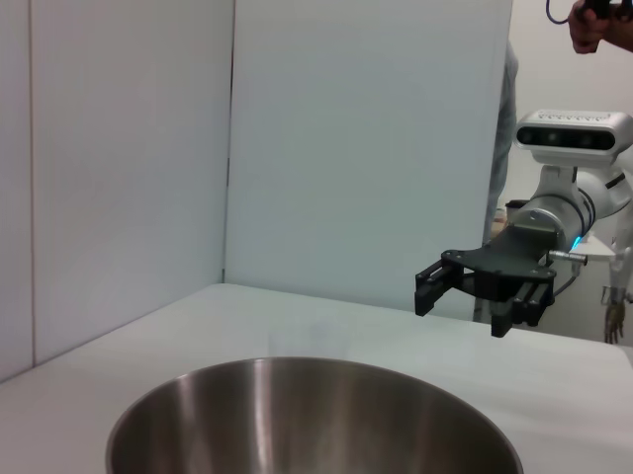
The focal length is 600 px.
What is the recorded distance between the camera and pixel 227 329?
2.472ft

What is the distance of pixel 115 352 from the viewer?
65.9 cm

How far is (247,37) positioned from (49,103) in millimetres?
412

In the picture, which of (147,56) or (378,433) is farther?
(147,56)

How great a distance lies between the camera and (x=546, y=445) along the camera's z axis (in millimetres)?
517

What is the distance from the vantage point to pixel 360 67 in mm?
879

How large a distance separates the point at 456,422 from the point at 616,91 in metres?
2.117

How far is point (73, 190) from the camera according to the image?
0.634 meters

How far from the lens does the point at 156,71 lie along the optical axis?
2.468 ft

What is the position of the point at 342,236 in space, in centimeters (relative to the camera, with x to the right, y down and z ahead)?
(5.0, -0.4, 91.7)

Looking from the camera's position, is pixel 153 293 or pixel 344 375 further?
pixel 153 293

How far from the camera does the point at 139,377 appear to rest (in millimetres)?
597

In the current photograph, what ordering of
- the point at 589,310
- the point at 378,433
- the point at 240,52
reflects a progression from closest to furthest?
the point at 378,433, the point at 240,52, the point at 589,310

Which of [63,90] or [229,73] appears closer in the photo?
[63,90]

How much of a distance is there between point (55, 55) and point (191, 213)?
322mm

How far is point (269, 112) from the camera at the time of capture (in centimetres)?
92.9

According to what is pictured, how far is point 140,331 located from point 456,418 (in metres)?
0.454

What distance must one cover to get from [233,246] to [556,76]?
168.4 cm

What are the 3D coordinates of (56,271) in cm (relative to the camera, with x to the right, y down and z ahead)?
(-25.9, 3.3, 62.3)

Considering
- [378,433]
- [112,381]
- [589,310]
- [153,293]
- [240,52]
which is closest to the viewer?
[378,433]

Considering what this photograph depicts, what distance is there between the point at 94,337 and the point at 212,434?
1.143 feet

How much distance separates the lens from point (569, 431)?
54.6 cm

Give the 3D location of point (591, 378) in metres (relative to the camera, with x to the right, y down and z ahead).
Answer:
(0.312, 0.155, 0.674)
